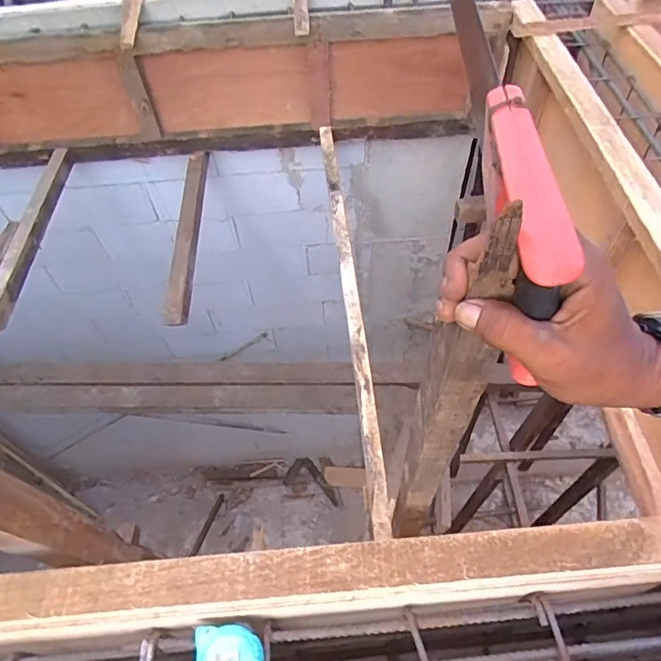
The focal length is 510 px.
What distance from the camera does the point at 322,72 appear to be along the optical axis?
5.147 feet

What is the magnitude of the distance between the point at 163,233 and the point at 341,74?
39.13 inches

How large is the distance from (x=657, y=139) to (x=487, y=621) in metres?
1.098

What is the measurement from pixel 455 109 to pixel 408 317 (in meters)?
1.143

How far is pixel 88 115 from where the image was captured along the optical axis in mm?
1694

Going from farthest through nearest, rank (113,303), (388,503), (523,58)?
(113,303), (523,58), (388,503)

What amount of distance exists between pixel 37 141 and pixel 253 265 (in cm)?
93.3

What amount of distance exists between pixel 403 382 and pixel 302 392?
0.431 meters

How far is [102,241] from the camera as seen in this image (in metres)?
2.127

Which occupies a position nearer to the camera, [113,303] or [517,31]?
[517,31]

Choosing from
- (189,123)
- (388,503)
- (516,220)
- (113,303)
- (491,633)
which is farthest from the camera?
(113,303)

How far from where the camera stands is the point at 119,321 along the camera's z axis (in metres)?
2.494

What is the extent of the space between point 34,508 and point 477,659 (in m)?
0.576

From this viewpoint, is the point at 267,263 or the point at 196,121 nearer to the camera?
the point at 196,121

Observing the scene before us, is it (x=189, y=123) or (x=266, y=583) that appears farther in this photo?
(x=189, y=123)

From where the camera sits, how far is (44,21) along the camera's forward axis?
1.554 m

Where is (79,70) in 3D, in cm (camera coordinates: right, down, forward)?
(-77.0, -79.7, 158.0)

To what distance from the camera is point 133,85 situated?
62.14 inches

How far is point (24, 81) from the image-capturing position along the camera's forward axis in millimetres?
1591

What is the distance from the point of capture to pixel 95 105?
1667 mm

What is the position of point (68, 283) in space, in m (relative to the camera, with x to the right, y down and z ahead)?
(-1.146, -0.205, 2.255)

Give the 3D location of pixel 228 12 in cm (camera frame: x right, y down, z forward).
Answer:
(-30.7, -95.3, 154.3)

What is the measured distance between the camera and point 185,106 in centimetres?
167.0
